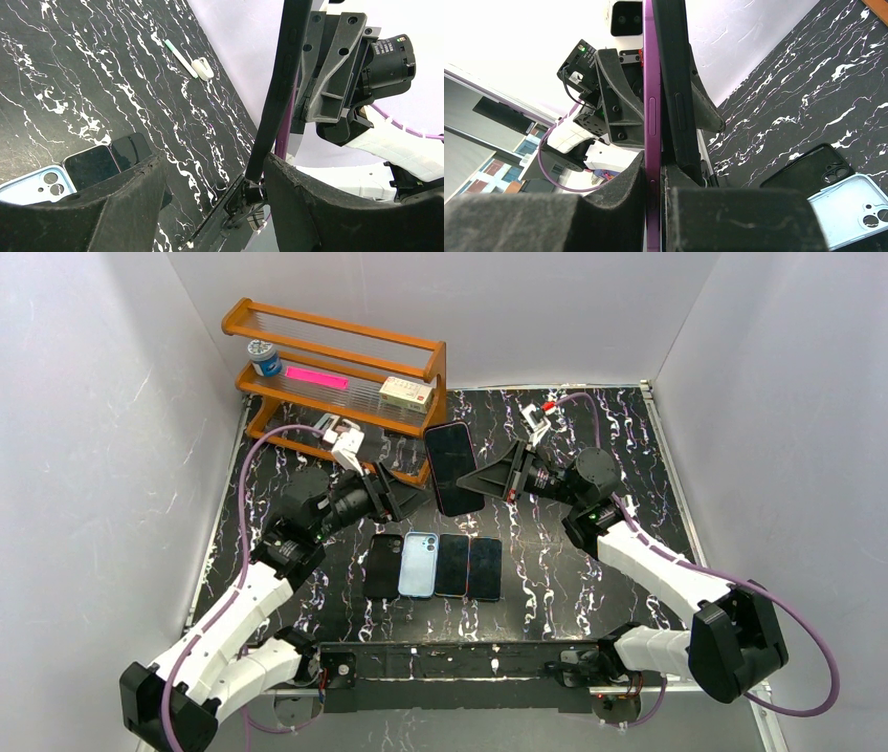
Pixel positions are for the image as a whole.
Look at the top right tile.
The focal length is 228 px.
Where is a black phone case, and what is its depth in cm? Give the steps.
Position in the image: (677, 89)
Edge pixels: (664, 94), (691, 91)
Size in the image = √((691 − 664)² + (94 − 91)²) = 27 px
Real size ≈ 1.2 cm
Distance from the camera = focal length × real size / size in the image = 228 × 1.2 / 27 = 10.1 cm
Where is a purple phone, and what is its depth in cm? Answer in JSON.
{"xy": [652, 104], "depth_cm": 10.0}
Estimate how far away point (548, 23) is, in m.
0.630
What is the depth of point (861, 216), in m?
0.300
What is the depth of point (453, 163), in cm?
251.9
